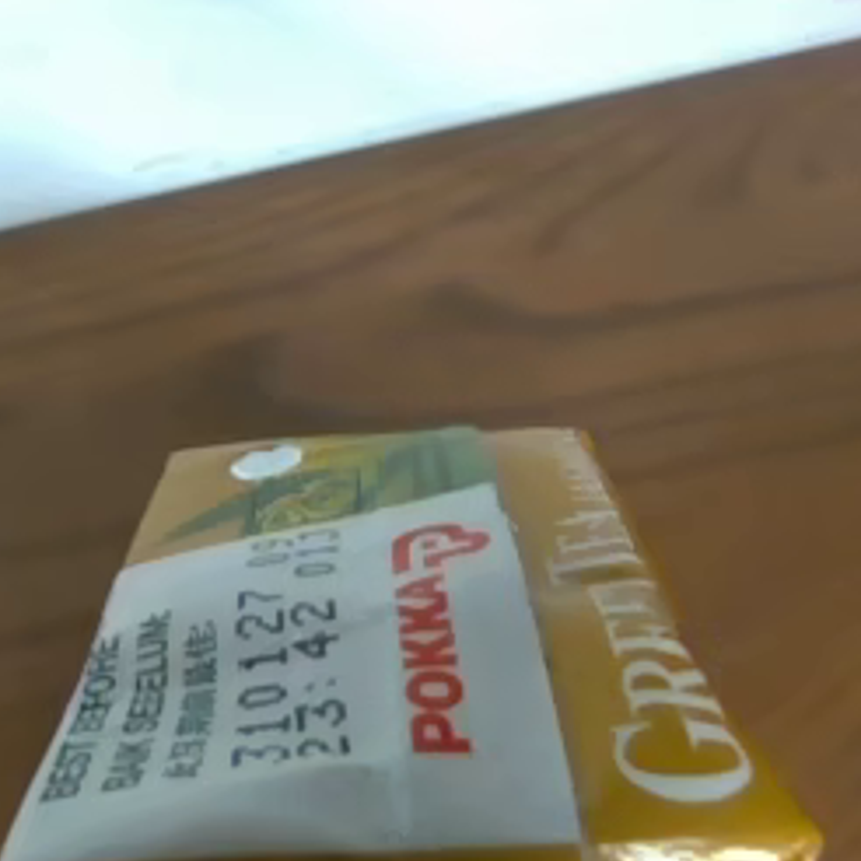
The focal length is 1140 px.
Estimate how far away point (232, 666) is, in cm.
7.7
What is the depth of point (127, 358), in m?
0.32
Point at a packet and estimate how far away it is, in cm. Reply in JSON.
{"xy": [411, 848], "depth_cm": 6.0}
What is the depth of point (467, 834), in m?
0.06
